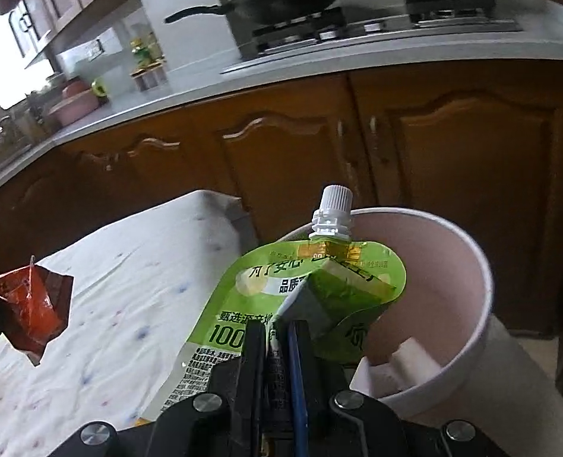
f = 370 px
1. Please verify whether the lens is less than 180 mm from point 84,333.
No
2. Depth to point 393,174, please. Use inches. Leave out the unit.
29.1
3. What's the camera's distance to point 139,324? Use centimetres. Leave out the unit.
33.5
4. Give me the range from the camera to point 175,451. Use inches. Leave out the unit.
2.4
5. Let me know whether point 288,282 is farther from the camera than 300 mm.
No
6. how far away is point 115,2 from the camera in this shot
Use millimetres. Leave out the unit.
1285
